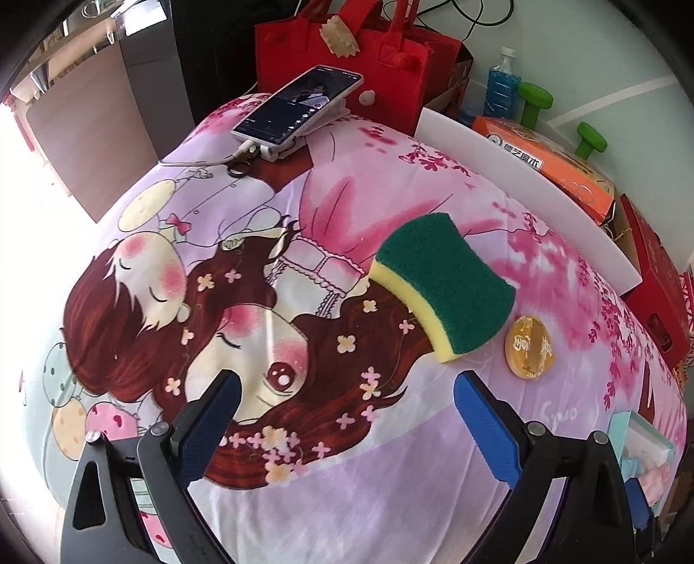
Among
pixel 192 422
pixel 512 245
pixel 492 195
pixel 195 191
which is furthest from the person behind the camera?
pixel 492 195

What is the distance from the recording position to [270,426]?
0.482 feet

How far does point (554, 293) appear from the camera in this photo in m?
0.21

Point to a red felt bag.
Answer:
[360, 61]

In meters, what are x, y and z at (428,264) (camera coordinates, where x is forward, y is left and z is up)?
(0.169, -0.055, 0.022)

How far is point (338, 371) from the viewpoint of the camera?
165 mm

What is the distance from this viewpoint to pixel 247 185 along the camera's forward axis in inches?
8.41

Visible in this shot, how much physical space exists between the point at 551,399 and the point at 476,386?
0.15 m

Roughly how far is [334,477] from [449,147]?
366 mm

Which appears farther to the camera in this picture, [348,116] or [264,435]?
[348,116]

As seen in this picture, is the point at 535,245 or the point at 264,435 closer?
the point at 264,435

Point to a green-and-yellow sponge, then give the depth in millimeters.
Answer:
(447, 293), 162 millimeters

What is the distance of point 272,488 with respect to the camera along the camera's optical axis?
0.13 m

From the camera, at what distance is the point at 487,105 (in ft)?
1.23

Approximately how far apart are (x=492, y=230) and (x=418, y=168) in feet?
0.33

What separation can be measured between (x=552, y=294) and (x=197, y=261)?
0.32m

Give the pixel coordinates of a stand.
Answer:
(315,126)

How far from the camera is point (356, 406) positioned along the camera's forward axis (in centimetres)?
15.7

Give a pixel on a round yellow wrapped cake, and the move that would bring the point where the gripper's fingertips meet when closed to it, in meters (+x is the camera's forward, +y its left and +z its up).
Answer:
(528, 346), offset (0.037, -0.140, -0.002)

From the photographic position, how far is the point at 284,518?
122 mm

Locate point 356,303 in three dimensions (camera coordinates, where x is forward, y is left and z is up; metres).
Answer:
(0.185, -0.007, -0.003)
